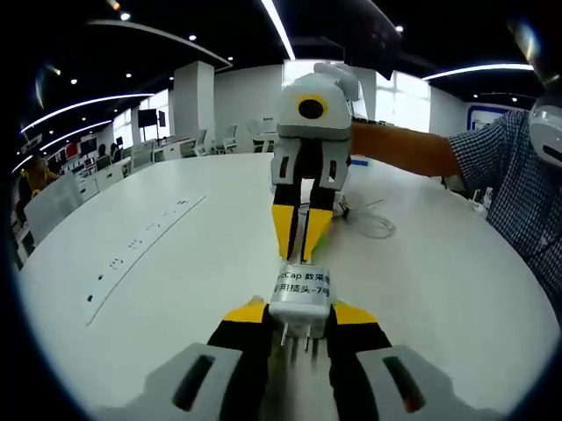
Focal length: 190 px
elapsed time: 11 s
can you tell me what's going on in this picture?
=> a gripper with yellow-tipped fingers holds a small white plug over a white table in an office, with another gripper and a person's arm across from it.
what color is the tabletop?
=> the tabletop is white.
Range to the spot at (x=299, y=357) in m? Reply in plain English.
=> About 0.097m from the camera.
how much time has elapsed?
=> 11 seconds have elapsed.
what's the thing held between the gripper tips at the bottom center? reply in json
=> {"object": "white plug adapter with metal prongs"}
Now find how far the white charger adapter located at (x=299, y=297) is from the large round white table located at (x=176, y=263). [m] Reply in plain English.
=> 0.153m
